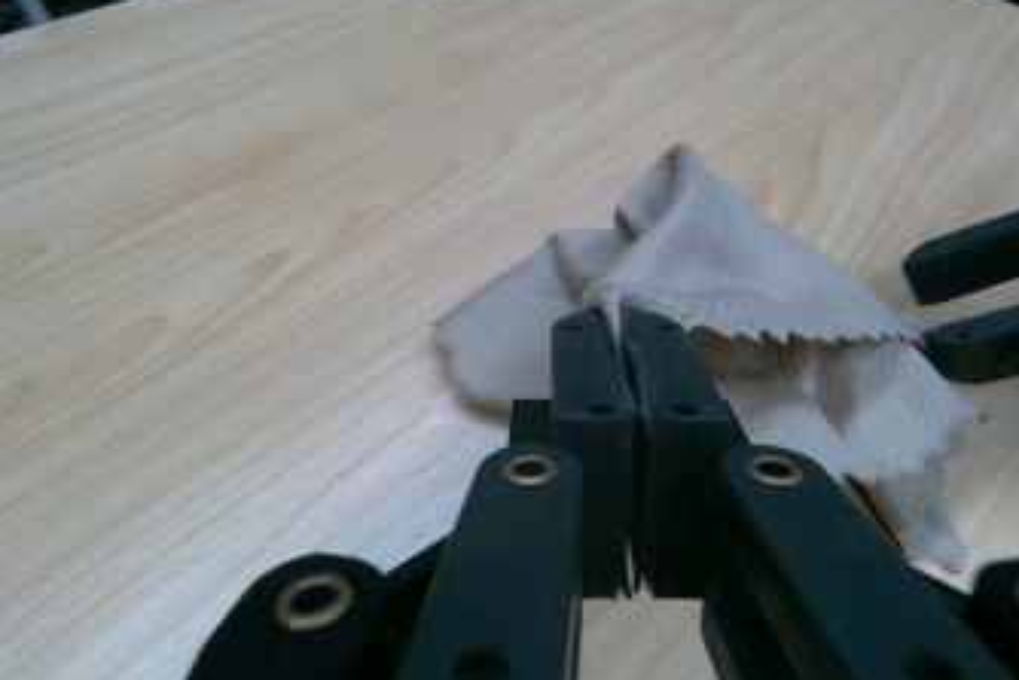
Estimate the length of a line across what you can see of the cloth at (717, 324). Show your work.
Actual size ≈ 15.0 cm
Edge pixels: (528, 258), (978, 415)
Size in pixels = √((978 - 528)² + (415 - 258)²) = 477 px
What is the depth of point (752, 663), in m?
0.066
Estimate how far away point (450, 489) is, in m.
0.201
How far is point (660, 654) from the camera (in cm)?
17.4
